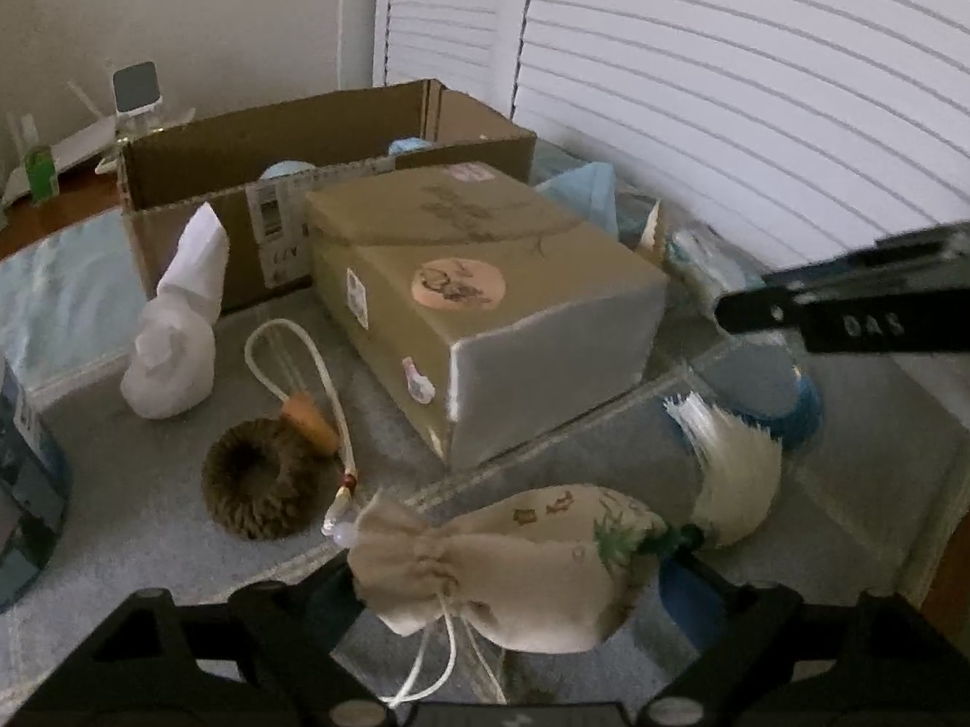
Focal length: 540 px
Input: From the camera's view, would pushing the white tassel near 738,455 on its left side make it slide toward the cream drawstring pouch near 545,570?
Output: No
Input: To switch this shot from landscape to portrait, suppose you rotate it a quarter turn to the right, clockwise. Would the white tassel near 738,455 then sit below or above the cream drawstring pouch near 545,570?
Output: Below
